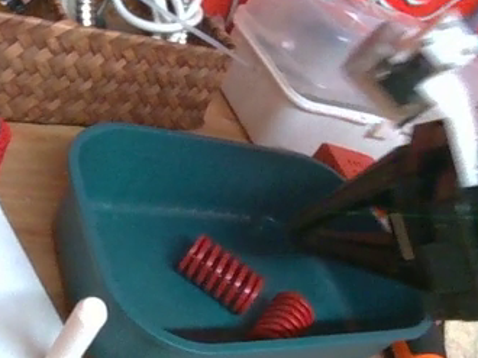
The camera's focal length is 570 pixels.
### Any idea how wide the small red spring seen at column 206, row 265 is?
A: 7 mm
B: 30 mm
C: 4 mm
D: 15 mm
B

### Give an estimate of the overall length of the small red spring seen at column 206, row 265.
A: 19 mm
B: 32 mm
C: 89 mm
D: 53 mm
D

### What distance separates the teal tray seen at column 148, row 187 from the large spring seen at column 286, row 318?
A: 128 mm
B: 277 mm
A

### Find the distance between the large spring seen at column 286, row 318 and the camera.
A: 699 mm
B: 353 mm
B

